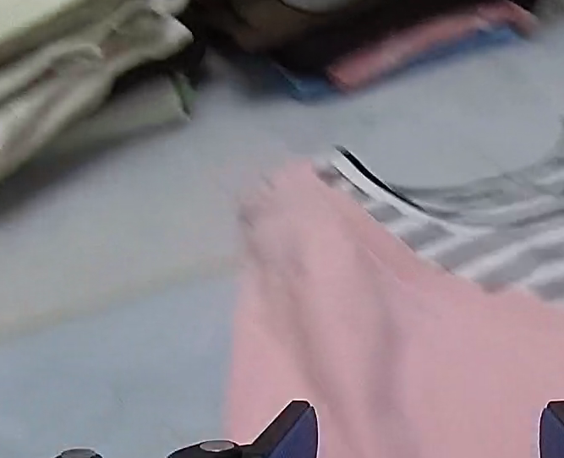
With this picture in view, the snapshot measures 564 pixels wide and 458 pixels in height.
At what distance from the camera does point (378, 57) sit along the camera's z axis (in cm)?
41.9

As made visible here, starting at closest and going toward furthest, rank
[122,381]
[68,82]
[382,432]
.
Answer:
1. [382,432]
2. [122,381]
3. [68,82]

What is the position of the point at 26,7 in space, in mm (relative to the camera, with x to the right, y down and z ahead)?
(-139, -114, 300)

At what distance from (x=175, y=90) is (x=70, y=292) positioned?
0.153 metres

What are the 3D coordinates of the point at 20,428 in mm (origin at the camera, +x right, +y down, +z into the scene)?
(-120, 84, 255)

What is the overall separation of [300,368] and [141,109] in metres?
0.216

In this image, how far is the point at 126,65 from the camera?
351 millimetres

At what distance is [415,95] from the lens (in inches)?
16.86

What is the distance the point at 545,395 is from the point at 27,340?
9.46 inches

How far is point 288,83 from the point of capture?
43.0 centimetres

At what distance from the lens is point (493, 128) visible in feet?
1.293

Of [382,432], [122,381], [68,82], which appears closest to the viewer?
[382,432]

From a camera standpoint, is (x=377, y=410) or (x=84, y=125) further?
(x=84, y=125)

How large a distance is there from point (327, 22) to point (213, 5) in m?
0.082

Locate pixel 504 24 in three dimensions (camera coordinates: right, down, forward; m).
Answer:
(0.172, -0.168, 0.470)

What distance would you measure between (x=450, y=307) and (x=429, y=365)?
3.6 cm

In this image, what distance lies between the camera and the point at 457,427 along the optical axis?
0.231 metres

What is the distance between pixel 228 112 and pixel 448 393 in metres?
0.253

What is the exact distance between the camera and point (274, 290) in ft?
0.970

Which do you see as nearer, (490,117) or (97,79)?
(97,79)

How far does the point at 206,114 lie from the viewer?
424mm

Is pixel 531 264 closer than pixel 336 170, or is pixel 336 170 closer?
pixel 531 264

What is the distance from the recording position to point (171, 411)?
257 millimetres
